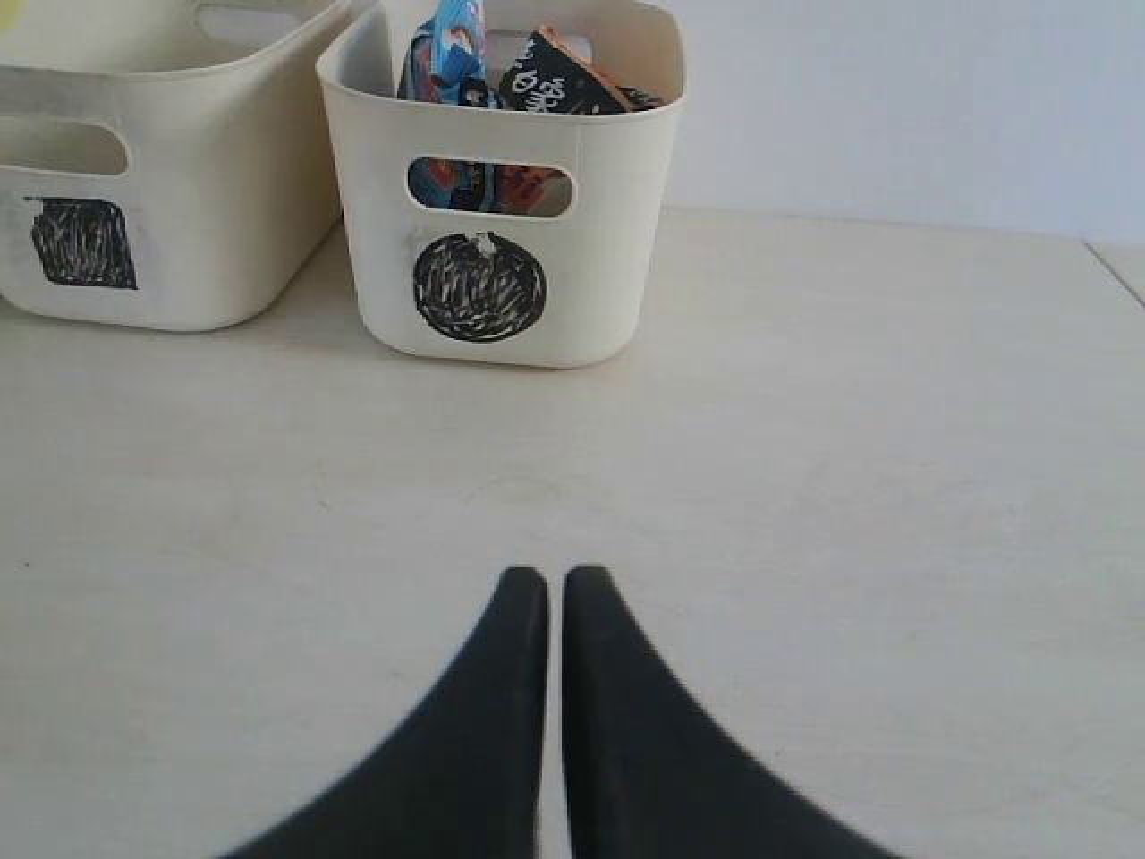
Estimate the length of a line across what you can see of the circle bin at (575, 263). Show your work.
True span ≈ 15.6 cm
Edge pixels: (340, 184), (664, 184)
Span in pixels = 664 - 340 = 324 px
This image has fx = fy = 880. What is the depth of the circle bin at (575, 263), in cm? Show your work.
Depth = focal length × true span / span in pixels = 880 × 15.6 / 324 = 42.4 cm
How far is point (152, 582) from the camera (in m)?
0.34
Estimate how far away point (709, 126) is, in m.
0.62
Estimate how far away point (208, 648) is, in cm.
32.1
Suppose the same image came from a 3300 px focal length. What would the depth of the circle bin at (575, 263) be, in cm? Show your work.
Depth = focal length × true span / span in pixels = 3300 × 15.6 / 324 = 158.9 cm
